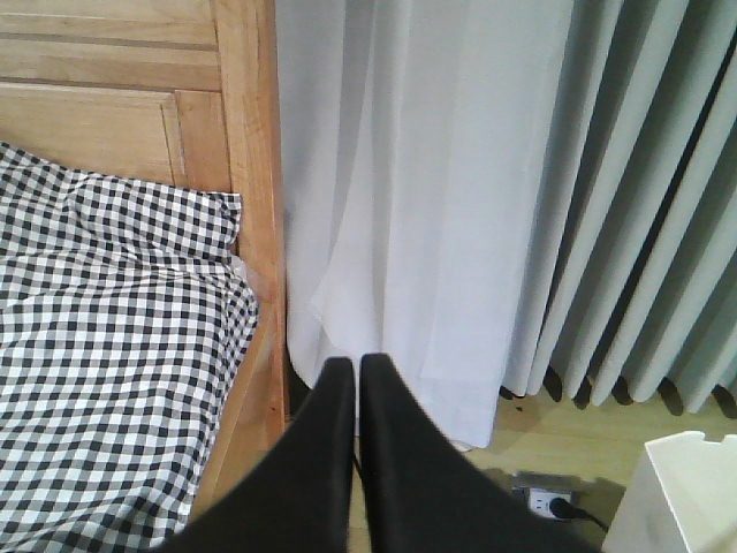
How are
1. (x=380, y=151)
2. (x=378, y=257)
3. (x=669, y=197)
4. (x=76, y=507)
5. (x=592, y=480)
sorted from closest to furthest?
(x=76, y=507) → (x=380, y=151) → (x=378, y=257) → (x=669, y=197) → (x=592, y=480)

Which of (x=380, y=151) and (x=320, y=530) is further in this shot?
(x=380, y=151)

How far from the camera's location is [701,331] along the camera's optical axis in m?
1.238

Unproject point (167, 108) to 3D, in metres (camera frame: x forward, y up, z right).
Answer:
(0.793, 0.199, -0.260)

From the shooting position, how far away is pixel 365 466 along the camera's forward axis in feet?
0.330

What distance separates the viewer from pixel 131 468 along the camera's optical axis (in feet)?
1.835

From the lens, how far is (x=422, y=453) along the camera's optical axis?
0.263ft

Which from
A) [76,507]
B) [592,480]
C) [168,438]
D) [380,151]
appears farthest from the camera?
[592,480]

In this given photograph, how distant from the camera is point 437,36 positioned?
79.2 cm

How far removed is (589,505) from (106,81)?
1.141m

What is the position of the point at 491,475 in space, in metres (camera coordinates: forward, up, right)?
(1.182, -0.458, 0.280)

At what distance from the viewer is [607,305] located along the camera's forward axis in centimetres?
115.8

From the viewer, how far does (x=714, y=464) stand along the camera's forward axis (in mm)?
705

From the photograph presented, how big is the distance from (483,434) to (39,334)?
0.828 meters

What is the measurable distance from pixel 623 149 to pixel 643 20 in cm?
20.6

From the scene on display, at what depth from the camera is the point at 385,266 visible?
0.937 meters

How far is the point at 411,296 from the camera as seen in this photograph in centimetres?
98.2

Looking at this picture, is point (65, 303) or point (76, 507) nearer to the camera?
point (76, 507)

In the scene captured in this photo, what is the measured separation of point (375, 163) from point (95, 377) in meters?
0.495

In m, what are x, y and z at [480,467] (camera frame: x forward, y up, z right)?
(1.198, -0.448, 0.262)

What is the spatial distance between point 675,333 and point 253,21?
3.370ft

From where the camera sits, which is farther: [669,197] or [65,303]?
[669,197]

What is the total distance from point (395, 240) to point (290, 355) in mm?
310
